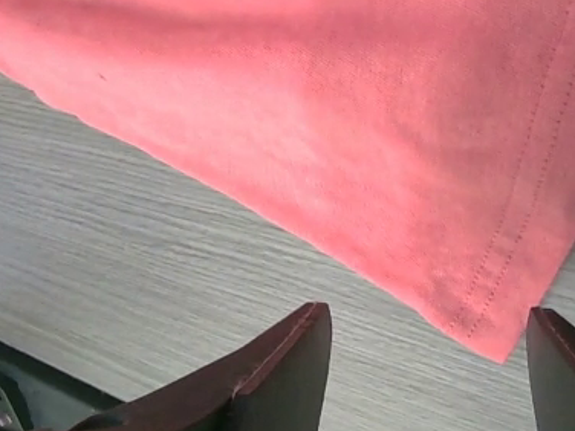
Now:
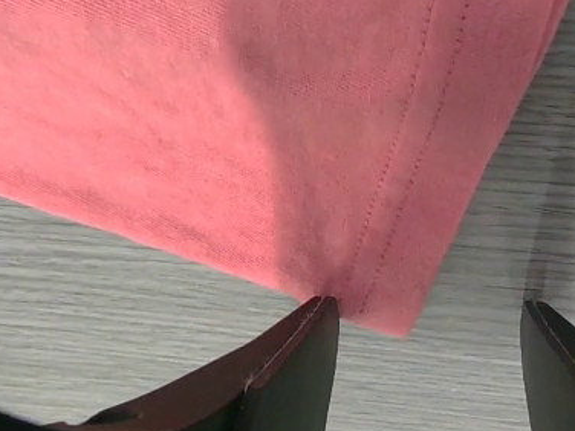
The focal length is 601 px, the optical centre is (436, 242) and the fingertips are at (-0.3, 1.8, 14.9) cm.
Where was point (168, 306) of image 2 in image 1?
[335, 301]
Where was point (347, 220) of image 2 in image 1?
[468, 259]
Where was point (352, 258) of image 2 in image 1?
[468, 290]
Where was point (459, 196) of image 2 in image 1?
[556, 253]
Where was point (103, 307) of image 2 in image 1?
[292, 293]
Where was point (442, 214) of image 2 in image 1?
[542, 266]
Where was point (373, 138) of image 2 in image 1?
[491, 198]
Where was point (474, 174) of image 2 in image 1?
[569, 238]
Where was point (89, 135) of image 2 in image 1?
[299, 169]
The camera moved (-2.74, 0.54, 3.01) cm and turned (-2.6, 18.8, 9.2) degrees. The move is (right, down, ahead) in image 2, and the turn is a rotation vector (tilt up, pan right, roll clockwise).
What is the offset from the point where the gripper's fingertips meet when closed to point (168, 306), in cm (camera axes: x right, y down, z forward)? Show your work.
Same point in image 1: (335, 301)
Lens distortion: small
Without the rotation = (335, 301) rotated by (2.6, -18.8, -9.2) degrees = (124, 313)
Shift in x = 124 − 168 = -44 px
Pixels from centre = 124 − 436 = -312 px
Depth = (focal length × move right − pixels from centre × move ahead) ÷ shift = (601 × (-2.74) − (-312) × 3.01) ÷ (-44) = (-1646.74 − (-939.12)) ÷ (-44) = -707.62 ÷ (-44) = 16.1 cm
Right of the camera = (x − centre x) × depth ÷ focal length = (168 − 436) × 16.1 ÷ 601 = -7.2 cm
Down from the camera = (y − centre y) × depth ÷ focal length = (306 − 242) × 16.1 ÷ 601 = 1.7 cm
Offset = (right, down, depth) − fingertips = (-7.2, 1.7, 16.1) − (-0.3, 1.8, 14.9) = (-6.9, -0.1, 1.2) cm
Would the fingertips close on that exact spot? no
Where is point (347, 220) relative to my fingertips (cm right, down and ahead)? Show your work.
Same point in image 1: (468, 259)
Lens distortion: small
Without the rotation = (468, 259) rotated by (2.6, -18.8, -9.2) degrees = (268, 243)
Shift in x = 268 − 347 = -79 px
Pixels from centre = 268 − 436 = -168 px
Depth = (focal length × move right − pixels from centre × move ahead) ÷ shift = (601 × (-2.74) − (-168) × 3.01) ÷ (-79) = (-1646.74 − (-505.68)) ÷ (-79) = -1141.06 ÷ (-79) = 14.4 cm
Right of the camera = (x − centre x) × depth ÷ focal length = (347 − 436) × 14.4 ÷ 601 = -2.1 cm
Down from the camera = (y − centre y) × depth ÷ focal length = (220 − 242) × 14.4 ÷ 601 = -0.5 cm
Offset = (right, down, depth) − fingertips = (-2.1, -0.5, 14.4) − (-0.3, 1.8, 14.9) = (-1.8, -2.3, -0.5) cm
Would the fingertips close on that exact spot? no
